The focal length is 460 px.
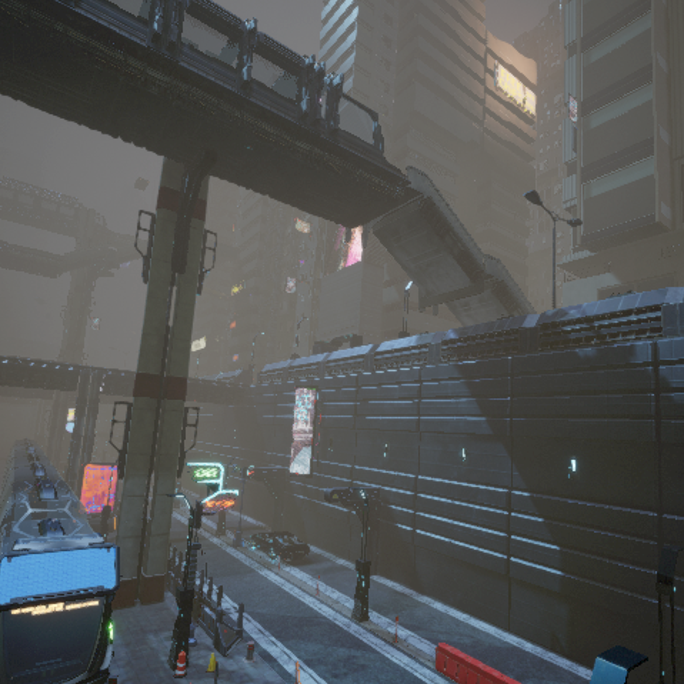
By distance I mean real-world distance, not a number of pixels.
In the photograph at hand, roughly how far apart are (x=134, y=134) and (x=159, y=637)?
20.5 m

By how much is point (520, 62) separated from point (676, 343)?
70.0 m

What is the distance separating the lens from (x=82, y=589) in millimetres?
11463

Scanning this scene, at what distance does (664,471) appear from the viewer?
14538mm

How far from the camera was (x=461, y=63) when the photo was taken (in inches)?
2378

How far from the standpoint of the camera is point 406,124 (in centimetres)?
5530

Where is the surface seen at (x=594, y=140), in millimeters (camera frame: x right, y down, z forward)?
(20866, -16415, 37255)

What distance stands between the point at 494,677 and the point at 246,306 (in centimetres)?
6773

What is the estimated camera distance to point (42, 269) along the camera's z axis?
68847 millimetres

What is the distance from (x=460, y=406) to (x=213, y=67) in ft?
59.0

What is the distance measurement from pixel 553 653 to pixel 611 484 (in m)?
7.06

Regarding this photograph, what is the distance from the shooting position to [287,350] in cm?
7120

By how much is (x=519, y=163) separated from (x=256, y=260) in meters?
42.2

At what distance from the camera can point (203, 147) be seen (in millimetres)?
21082

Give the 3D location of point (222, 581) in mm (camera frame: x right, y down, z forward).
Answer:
(-6162, 12533, 23463)

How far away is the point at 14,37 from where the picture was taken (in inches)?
650

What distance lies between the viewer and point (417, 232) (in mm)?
26853

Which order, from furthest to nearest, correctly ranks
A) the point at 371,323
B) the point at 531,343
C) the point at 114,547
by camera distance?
the point at 371,323, the point at 531,343, the point at 114,547

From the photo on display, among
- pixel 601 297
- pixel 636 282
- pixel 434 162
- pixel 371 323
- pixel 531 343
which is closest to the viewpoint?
pixel 531 343

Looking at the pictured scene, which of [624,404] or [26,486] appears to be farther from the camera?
[26,486]

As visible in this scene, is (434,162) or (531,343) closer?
(531,343)

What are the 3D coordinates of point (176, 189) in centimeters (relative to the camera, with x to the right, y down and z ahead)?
(-791, -730, 2349)
